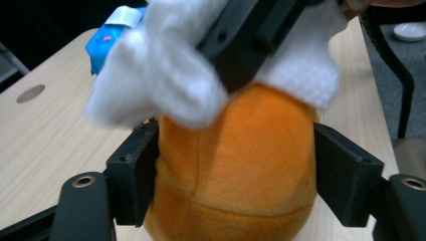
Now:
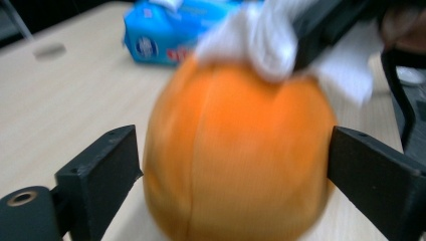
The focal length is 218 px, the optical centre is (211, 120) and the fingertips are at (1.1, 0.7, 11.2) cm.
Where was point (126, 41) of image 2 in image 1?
[94, 71]
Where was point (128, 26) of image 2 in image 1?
[91, 55]
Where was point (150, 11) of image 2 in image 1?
[109, 35]
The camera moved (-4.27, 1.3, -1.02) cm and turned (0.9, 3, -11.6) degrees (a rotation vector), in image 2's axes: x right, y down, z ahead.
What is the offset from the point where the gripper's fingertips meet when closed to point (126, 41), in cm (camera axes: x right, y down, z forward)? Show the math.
Same point in image 1: (94, 71)
Lens distortion: small
Corrected for the turn = (94, 71) rotated by (-0.9, -3, 11.6) degrees = (92, 49)
Shift in x = 92 - 126 = -34 px
Pixels from centre = 92 - 211 = -119 px
Depth = (focal length * move right - pixels from centre * move ahead) / shift = (218 * (-4.27) - (-119) * (-1.02)) / (-34) = (-930.86 - 121.38) / (-34) = -1052.24 / (-34) = 30.9 cm
Right of the camera ~ -12.2 cm
Down from the camera ~ -11.2 cm
Offset = (right, down, depth) - fingertips = (-12.2, -11.2, 30.9) - (1.1, 0.7, 11.2) = (-13.3, -11.9, 19.7) cm
Would the fingertips close on that exact spot? no
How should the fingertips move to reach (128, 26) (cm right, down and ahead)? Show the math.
Same point in image 1: (91, 55)
Lens distortion: small
Corrected for the turn = (91, 55) rotated by (-0.9, -3, 11.6) degrees = (92, 32)
Shift in x = 92 - 128 = -36 px
Pixels from centre = 92 - 211 = -119 px
Depth = (focal length * move right - pixels from centre * move ahead) / shift = (218 * (-4.27) - (-119) * (-1.02)) / (-36) = (-930.86 - 121.38) / (-36) = -1052.24 / (-36) = 29.2 cm
Right of the camera ~ -11.3 cm
Down from the camera ~ -12.6 cm
Offset = (right, down, depth) - fingertips = (-11.3, -12.6, 29.2) - (1.1, 0.7, 11.2) = (-12.4, -13.3, 18.0) cm
Would the fingertips close on that exact spot? no
